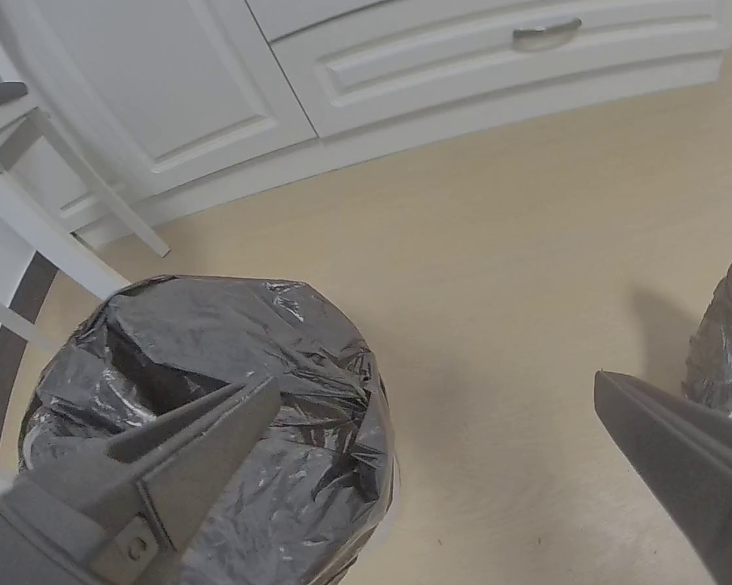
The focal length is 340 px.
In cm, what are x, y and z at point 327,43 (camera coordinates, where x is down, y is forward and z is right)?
(-33.9, 39.6, -6.7)

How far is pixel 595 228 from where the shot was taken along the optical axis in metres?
0.368

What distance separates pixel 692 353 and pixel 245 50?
0.641 metres

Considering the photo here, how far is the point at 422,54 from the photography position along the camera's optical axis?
0.403m

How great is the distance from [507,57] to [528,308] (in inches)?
14.52

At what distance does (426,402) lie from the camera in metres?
0.366

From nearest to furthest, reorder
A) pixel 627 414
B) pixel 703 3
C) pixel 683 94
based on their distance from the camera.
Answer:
pixel 627 414 → pixel 703 3 → pixel 683 94

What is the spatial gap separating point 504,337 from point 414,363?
0.104 metres

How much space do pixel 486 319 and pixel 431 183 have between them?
0.810 ft

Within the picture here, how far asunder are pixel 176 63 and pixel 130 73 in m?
0.093

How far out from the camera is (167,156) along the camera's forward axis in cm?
58.1

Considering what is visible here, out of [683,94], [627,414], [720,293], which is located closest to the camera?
[627,414]

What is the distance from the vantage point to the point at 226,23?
1.209 feet

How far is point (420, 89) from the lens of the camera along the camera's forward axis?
45.5 centimetres

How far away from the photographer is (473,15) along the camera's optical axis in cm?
34.5

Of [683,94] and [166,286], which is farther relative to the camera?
[683,94]

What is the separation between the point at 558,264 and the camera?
1.216 ft

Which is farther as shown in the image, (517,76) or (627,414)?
(517,76)

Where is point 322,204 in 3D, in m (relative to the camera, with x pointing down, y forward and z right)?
(-0.149, 0.582, -0.078)

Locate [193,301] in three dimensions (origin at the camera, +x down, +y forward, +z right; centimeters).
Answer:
(0.8, 19.6, -10.1)

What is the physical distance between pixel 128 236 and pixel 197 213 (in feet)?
0.825

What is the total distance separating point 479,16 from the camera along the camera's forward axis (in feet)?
1.135

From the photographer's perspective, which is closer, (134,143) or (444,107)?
(444,107)
